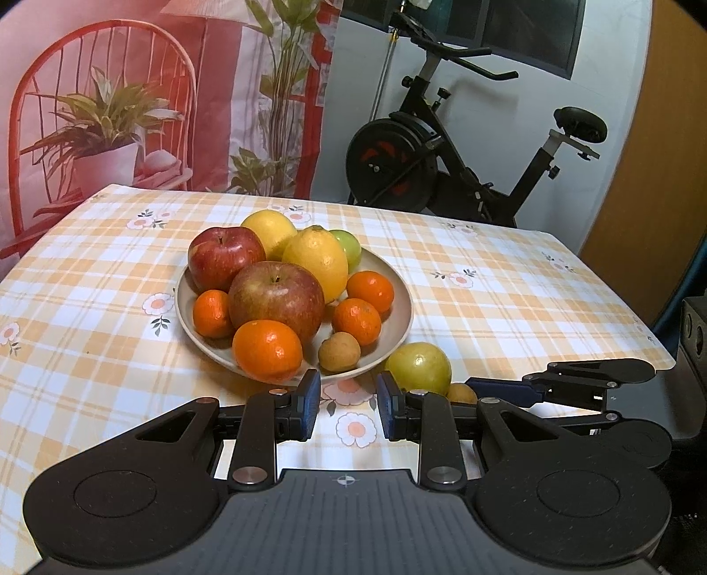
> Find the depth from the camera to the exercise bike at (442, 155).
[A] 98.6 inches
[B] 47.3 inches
[B]
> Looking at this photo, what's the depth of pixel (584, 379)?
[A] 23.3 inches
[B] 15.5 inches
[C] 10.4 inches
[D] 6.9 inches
[D]
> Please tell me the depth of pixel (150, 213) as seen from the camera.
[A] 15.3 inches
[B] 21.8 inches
[A]
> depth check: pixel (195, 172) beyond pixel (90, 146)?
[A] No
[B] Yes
[B]
